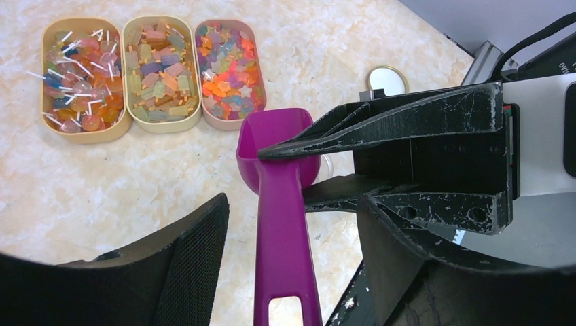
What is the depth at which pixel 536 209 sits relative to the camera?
56.3cm

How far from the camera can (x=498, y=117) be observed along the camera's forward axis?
0.435 ft

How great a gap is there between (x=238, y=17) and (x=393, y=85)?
1.072ft

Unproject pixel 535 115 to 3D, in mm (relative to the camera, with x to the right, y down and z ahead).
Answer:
(118, -23, 142)

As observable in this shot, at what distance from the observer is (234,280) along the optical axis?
41.1 cm

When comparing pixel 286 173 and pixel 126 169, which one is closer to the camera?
pixel 286 173

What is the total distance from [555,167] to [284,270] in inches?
5.50

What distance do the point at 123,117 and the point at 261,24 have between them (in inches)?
12.05

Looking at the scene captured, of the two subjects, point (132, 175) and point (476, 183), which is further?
point (132, 175)

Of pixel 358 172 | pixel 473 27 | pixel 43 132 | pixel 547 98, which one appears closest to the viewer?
pixel 547 98

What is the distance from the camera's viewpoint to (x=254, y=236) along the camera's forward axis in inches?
17.14

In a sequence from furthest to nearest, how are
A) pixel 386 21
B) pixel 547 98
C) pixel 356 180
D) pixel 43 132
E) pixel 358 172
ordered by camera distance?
pixel 386 21 > pixel 43 132 > pixel 358 172 > pixel 356 180 > pixel 547 98

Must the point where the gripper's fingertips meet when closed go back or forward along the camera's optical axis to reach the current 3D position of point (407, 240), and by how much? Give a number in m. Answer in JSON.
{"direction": "back", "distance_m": 0.059}

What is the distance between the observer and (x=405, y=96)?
16.8cm

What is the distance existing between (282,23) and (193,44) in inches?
7.65

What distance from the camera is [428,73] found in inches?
24.21

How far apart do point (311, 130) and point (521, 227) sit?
1.830 feet

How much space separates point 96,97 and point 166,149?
117 mm

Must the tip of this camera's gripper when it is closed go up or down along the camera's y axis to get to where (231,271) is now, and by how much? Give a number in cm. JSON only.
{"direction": "down", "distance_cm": 13.4}

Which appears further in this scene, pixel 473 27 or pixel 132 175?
pixel 473 27

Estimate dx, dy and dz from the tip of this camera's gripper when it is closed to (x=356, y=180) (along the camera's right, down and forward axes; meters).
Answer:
(0.042, -0.007, 0.045)

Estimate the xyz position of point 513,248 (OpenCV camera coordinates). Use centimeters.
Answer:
(39.8, 15.5, 52.3)

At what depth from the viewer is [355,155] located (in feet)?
0.709

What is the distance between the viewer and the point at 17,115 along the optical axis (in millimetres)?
411

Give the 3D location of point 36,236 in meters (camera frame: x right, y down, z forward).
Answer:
(-0.330, 0.095, 0.373)

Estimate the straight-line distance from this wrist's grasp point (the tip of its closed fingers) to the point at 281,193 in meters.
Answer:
0.011

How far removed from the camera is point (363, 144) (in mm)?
158
